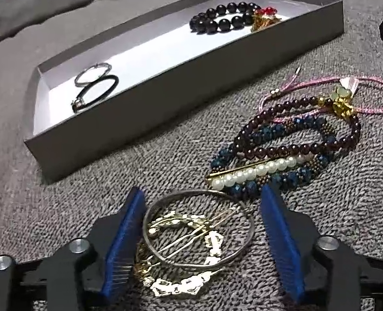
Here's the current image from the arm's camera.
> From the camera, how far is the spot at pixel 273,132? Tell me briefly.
The camera is 14.9 centimeters from the spot at pixel 273,132.
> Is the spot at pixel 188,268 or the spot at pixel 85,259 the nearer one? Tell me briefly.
The spot at pixel 85,259 is nearer.
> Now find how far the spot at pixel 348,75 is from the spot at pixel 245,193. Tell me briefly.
Close to 12.6 centimeters.
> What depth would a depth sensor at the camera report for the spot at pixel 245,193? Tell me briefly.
12.6 centimeters.
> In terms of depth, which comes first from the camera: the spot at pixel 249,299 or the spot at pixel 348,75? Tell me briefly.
It's the spot at pixel 249,299.
